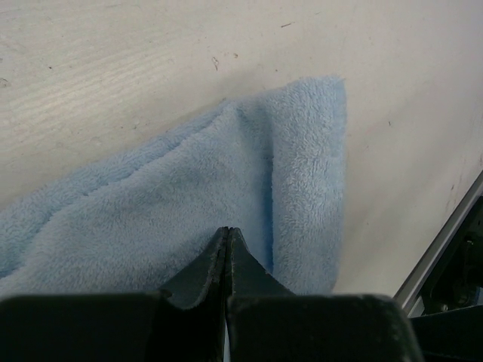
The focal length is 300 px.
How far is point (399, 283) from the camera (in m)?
0.304
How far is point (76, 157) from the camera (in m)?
0.128
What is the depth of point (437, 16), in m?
0.314
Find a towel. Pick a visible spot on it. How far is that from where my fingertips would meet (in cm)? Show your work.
Where the fingertips would meet: at (230, 232), depth ≈ 14.8 cm
Towel: at (255, 166), depth ≈ 17.1 cm
Forward = object depth − fingertip depth = 17.1 − 14.8 = 2.3 cm
Right of the fingertips ≈ 1.3 cm
Down from the fingertips ≈ -3.4 cm
Total distance = √(forward² + right² + down²) = √(2.3² + 1.3² + (-3.4)²) = 4.3 cm
